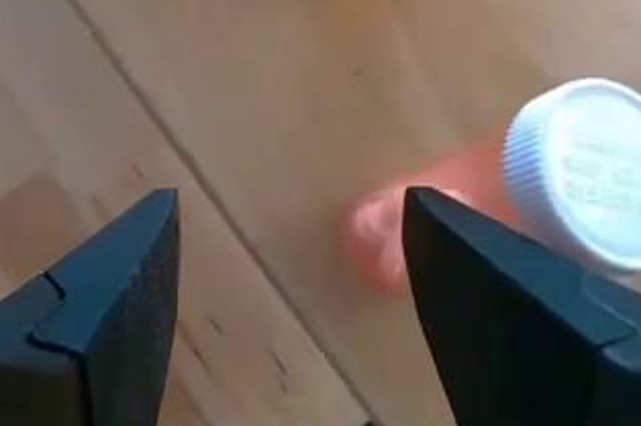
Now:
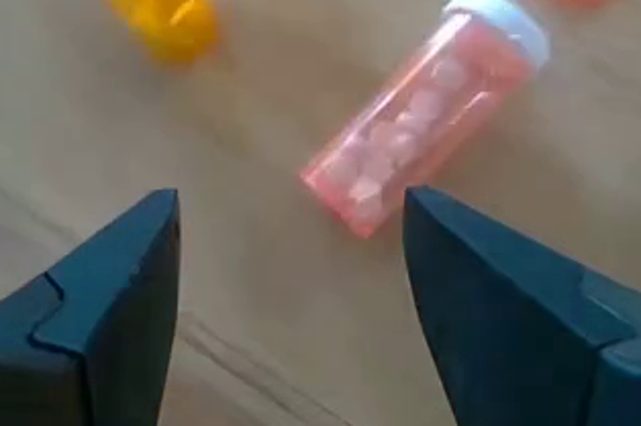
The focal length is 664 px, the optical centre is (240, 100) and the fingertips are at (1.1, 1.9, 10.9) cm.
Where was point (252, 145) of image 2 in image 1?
[387, 98]
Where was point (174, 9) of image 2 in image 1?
out of view
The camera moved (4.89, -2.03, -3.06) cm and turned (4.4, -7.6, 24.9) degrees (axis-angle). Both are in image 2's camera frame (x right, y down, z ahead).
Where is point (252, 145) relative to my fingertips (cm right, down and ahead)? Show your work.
Match in image 1: (387, 98)
Lens distortion: small
With the camera's turn undone = (387, 98) rotated by (-4.4, 7.6, -24.9) degrees = (476, 65)
Shift in x = 476 - 252 = 224 px
Pixels from centre = 476 - 240 = 236 px
Depth = (focal length * move right - pixels from centre * move ahead) / shift = (664 * 4.89 - 236 * (-3.06)) / 224 = (3246.96 - (-722.16)) / 224 = 3969.12 / 224 = 17.7 cm
Right of the camera = (x - centre x) * depth / focal length = (252 - 240) * 17.7 / 664 = 0.3 cm
Down from the camera = (y - centre y) * depth / focal length = (145 - 100) * 17.7 / 664 = 1.2 cm
Offset = (right, down, depth) - fingertips = (0.3, 1.2, 17.7) - (1.1, 1.9, 10.9) = (-0.8, -0.7, 6.8) cm
Between the fingers? no
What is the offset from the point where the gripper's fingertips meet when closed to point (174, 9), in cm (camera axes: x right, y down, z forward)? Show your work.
Match in image 1: out of view, so can't triangulate
Estimated depth ~ 16.5 cm
Right of the camera = (x - centre x) * depth / focal length = (174 - 240) * 16.5 / 664 = -1.6 cm
Down from the camera = (y - centre y) * depth / focal length = (9 - 100) * 16.5 / 664 = -2.3 cm
Offset = (right, down, depth) - fingertips = (-1.6, -2.3, 16.5) - (1.1, 1.9, 10.9) = (-2.7, -4.2, 5.6) cm
Between the fingers? no
